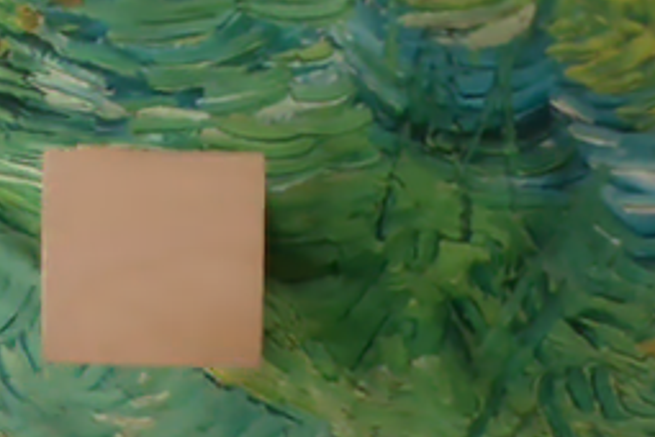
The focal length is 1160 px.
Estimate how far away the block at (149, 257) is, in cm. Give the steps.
Physical size ≈ 6.0 cm
Opposite edges: (42, 257), (263, 257)
Apparent size = 263 − 42 = 221 px
Distance = focal length × physical size ÷ apparent size = 1160 × 6.0 ÷ 221 = 31.5 cm
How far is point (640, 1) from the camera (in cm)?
53.4
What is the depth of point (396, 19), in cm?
53.7
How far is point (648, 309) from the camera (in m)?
0.540
